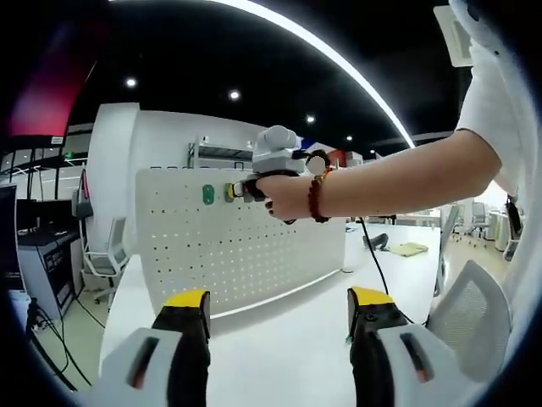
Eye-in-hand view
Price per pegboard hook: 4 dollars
(1) Compute the depth of the spot at pixel x=331, y=113 in camera coordinates. Measure in meters.
Solution: 3.462m
(2) Answer this for the image: the white table at x=279, y=348 closer to the camera than the spot at pixel x=279, y=278?
Solution: Yes
(3) depth of the curved light strip at x=339, y=59
Measure in meters.
Solution: 1.364m
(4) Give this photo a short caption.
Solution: Working at a white pegboard
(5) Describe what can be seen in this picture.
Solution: In a bright room with a dark ceiling, a person's arm reaches from the right to hold a device against a white perforated board, with two yellow-tipped gripper fingers in the foreground.
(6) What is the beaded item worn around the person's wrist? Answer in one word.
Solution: Bracelet
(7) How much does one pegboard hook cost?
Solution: One pegboard hook costs 4 dollars.
